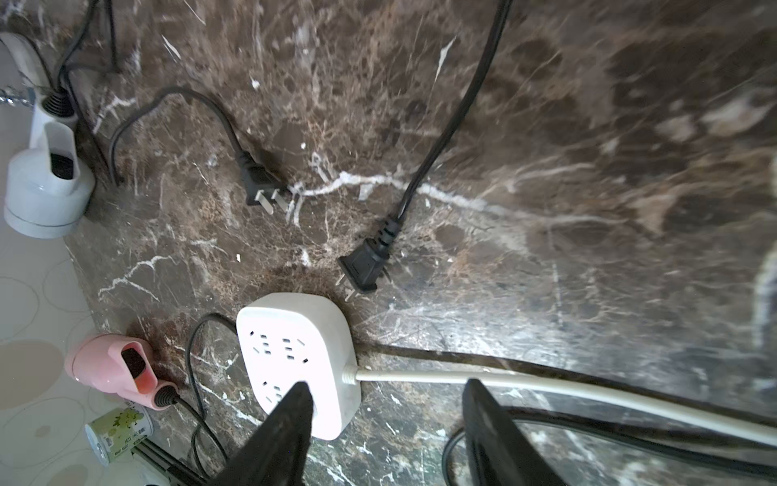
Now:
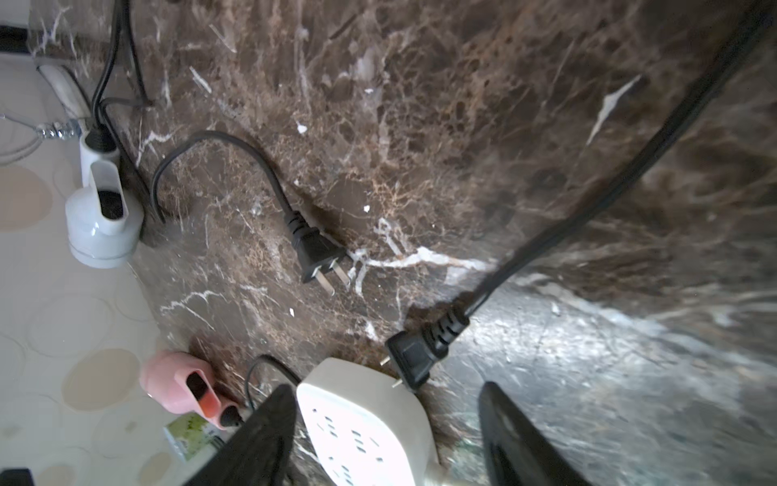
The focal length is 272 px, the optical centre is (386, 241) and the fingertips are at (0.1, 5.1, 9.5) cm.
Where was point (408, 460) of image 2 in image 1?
[328, 353]
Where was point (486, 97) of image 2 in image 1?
[379, 53]
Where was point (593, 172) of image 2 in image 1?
[439, 99]
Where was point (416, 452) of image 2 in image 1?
[336, 348]
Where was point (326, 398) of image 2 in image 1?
[263, 314]
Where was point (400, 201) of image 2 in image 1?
[327, 135]
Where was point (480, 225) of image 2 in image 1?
[380, 147]
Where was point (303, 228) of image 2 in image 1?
[251, 163]
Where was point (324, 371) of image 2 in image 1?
[263, 298]
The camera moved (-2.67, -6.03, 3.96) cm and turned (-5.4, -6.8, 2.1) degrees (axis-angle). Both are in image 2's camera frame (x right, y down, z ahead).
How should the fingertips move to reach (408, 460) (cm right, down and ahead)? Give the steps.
Match in image 1: (328, 353)
Lens distortion: small
With the camera's turn undone = (328, 353) rotated by (5.4, 6.8, -2.1) degrees = (366, 324)
Disparity in y = 324 - 460 = -136 px
Pixels from centre = 324 - 241 = 83 px
Depth = (focal length · move down - pixels from centre · move ahead) / disparity = (272 · (-6.03) - 83 · 3.96) / (-136) = (-1640.16 - 328.68) / (-136) = -1968.84 / (-136) = 14.5 cm
Right of the camera ≈ 1.2 cm
Down from the camera ≈ 10.9 cm
From the fingertips = (right, down, depth) - fingertips = (1.2, 10.9, 14.5) - (0.1, 5.1, 9.5) = (1.1, 5.8, 5.0) cm
Between the fingers? no
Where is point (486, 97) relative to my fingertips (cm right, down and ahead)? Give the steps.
Match in image 1: (379, 53)
Lens distortion: small, but non-square pixels can throw off triangulation
Depth by eye ≈ 9.8 cm
Right of the camera ≈ 3.6 cm
Down from the camera ≈ -4.8 cm
From the fingertips = (right, down, depth) - fingertips = (3.6, -4.8, 9.8) - (0.1, 5.1, 9.5) = (3.5, -9.9, 0.3) cm
Between the fingers? no
